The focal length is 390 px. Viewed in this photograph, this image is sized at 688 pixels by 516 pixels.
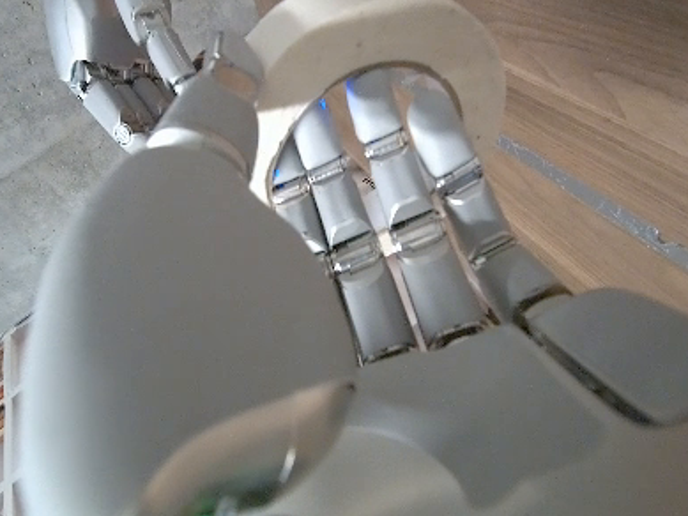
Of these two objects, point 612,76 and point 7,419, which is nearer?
point 612,76

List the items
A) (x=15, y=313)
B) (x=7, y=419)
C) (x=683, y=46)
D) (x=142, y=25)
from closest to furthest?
(x=142, y=25)
(x=683, y=46)
(x=7, y=419)
(x=15, y=313)

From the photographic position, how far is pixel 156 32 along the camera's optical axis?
220mm

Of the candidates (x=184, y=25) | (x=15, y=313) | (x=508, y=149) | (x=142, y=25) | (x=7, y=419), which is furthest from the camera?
(x=15, y=313)

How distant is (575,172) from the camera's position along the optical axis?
14.95 inches

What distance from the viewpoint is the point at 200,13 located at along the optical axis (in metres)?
0.825

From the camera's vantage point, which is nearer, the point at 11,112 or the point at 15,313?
the point at 11,112

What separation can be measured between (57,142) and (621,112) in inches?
38.81

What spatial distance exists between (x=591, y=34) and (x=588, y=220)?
0.516ft

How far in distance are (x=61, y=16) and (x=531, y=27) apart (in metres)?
0.353

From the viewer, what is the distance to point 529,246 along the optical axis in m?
0.492

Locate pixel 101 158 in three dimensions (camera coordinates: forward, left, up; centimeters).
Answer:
(88.6, 58.2, 22.0)

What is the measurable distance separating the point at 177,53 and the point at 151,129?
6.4 centimetres

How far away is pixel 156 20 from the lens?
0.722ft

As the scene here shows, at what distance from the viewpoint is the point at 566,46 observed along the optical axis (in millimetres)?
325

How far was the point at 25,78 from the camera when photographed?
0.713 m

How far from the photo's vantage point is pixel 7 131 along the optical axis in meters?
0.747

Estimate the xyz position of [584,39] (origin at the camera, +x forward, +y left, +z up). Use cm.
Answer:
(31.0, -17.6, 14.9)

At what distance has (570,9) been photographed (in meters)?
0.307

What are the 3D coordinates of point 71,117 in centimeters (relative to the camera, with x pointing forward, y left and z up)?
(80.1, 59.6, 28.2)

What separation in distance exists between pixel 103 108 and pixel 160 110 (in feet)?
0.131

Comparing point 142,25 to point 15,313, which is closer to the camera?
point 142,25

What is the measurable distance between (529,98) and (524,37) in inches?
1.96
